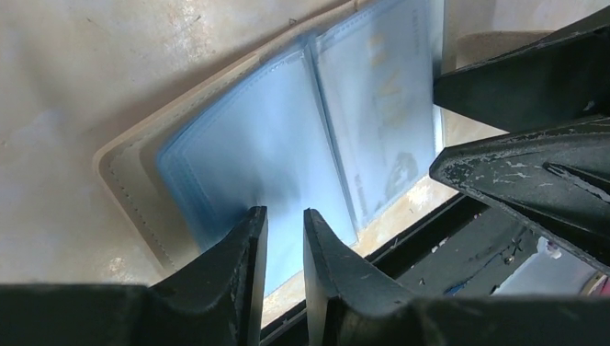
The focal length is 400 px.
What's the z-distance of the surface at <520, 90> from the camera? About 6.9 inches
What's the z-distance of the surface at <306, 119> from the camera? About 5.8 inches
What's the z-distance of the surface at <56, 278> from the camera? About 4.6 inches
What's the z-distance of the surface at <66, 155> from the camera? About 4.1 inches
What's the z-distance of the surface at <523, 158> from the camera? About 5.3 inches
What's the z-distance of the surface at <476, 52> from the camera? About 7.9 inches
